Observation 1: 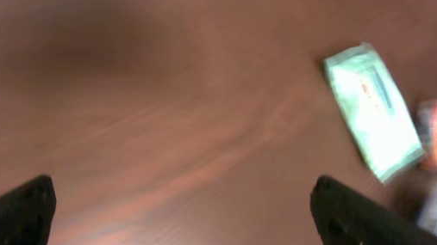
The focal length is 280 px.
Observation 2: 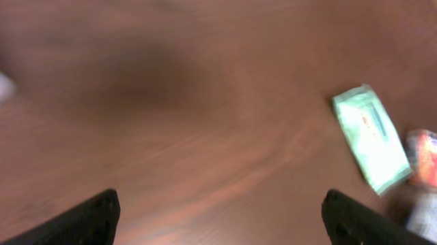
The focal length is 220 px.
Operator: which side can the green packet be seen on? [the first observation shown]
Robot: right
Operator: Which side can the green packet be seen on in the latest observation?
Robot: right
